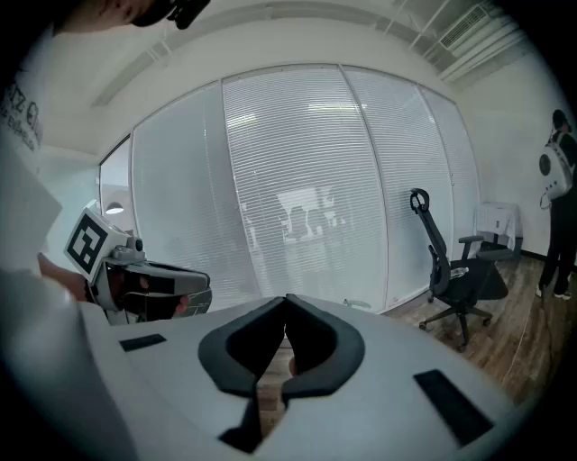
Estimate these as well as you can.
- lens-to-point at (288,185) distance (mm): 907
- measured depth of the point at (166,233) (mm): 920
- the point at (241,278) depth (mm): 975
- estimated depth of the point at (381,293) (mm): 1007
- real distance the point at (381,293) to the point at (241,278) (mm): 1211
- the point at (363,158) observed depth (mm): 886
